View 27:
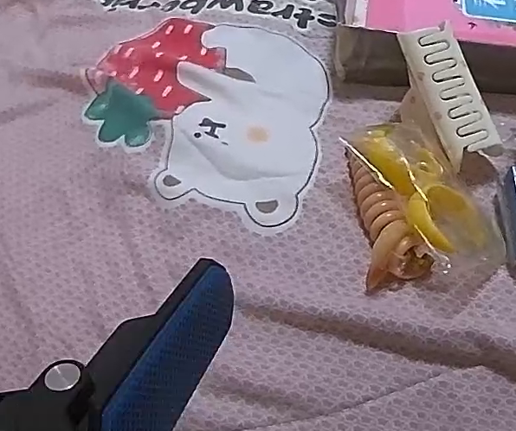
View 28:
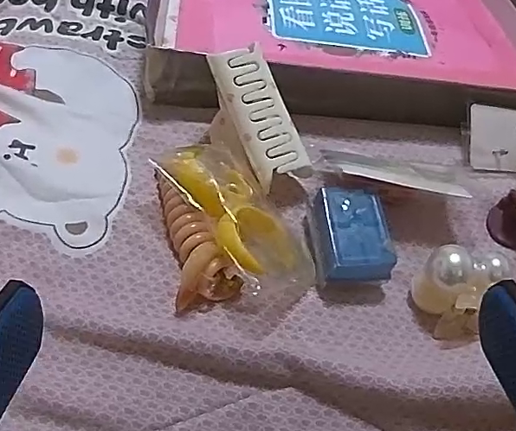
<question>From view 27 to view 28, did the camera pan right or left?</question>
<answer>right</answer>
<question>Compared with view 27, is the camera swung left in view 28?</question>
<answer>no</answer>
